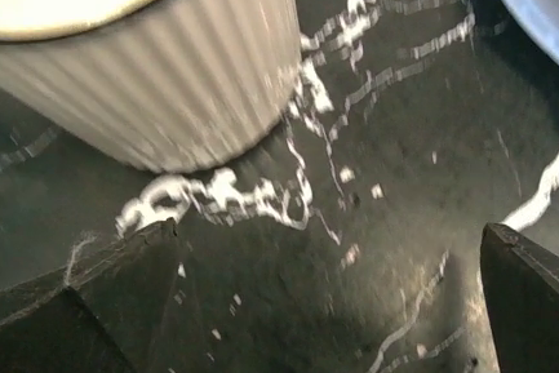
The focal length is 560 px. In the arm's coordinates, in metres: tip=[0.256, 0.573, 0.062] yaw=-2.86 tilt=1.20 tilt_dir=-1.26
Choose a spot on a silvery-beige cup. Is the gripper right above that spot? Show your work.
Silvery-beige cup: pixel (78, 14)
Spot straight below the gripper: (335, 259)
Error right in the picture ≈ -0.041 m
Error up in the picture ≈ 0.030 m
Picture right, in the arm's axes = (cos(yaw), sin(yaw)) = (cos(-2.86), sin(-2.86)) = (-0.961, -0.278)
Picture up, in the arm's axes = (-sin(yaw), cos(yaw)) = (0.278, -0.961)
Move = error right × picture right + error up × picture up = -0.041 × (-0.961, -0.278) + 0.030 × (0.278, -0.961) = (0.048, -0.017) m
Target = tip + move = (0.256, 0.573) + (0.048, -0.017) = (0.304, 0.556) m
Distance to move = √(0.048² + (-0.017)²) = 0.051 m
Lined up (within 0.02 m)? 0.051 ≥ 0.02, so no
